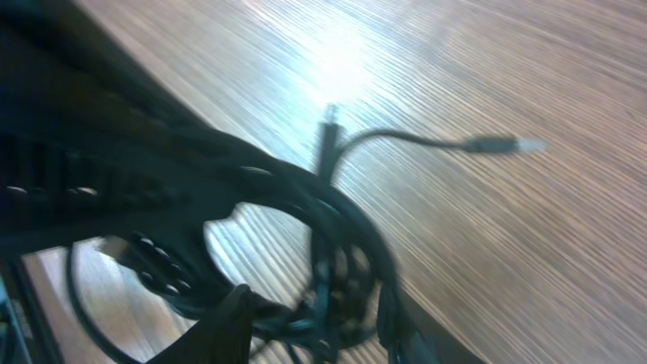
In camera coordinates, the spot at 531,97 has a depth of 216 millimetres.
In camera coordinates, the spot at 581,296 has a depth of 182 millimetres.
In camera coordinates, the spot at 235,95 has a depth of 301 millimetres.
In camera coordinates, the spot at 500,180 has a depth of 210 millimetres.
In camera coordinates, the spot at 142,261 has a depth of 118 millimetres.
In camera coordinates, the spot at 121,276 has a depth of 295 millimetres.
The spot at 209,26 sits 335 millimetres from the camera.
The actual distance between the spot at 500,180 and the spot at 235,95 is close to 229 millimetres.
